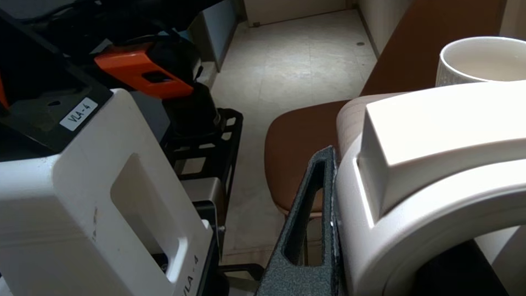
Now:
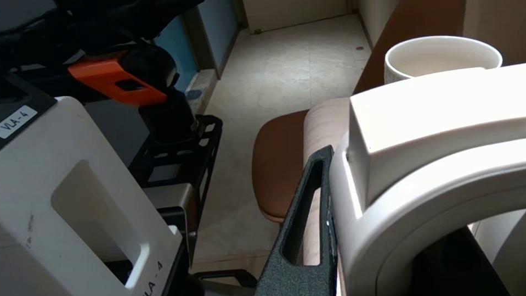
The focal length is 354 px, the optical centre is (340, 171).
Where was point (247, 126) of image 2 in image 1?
[248, 120]
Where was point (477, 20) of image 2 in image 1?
[515, 18]
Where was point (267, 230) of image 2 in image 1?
[273, 226]
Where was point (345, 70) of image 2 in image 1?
[346, 65]
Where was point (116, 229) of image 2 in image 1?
[157, 223]
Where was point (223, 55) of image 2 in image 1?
[222, 48]
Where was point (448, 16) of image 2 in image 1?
[468, 15]
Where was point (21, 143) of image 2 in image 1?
[86, 136]
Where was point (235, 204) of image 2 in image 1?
[239, 198]
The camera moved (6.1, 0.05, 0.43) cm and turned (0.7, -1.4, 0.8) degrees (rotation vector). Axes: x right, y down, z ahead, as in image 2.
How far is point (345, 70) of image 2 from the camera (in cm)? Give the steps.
Same point in image 1: (346, 65)
Lens distortion: small
With the camera's turn undone = (346, 65) rotated by (-0.7, 1.4, -0.8) degrees = (353, 69)
Parallax in x = 353 - 345 = 8 px, too small to triangulate
Depth by eye ≈ 260.4 cm
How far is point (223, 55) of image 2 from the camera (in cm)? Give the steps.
Same point in image 1: (222, 48)
Lens distortion: small
With the camera's turn undone = (222, 48) rotated by (-0.7, 1.4, -0.8) degrees = (230, 55)
Parallax in x = 230 - 223 = 7 px, too small to triangulate
Depth by eye ≈ 291.6 cm
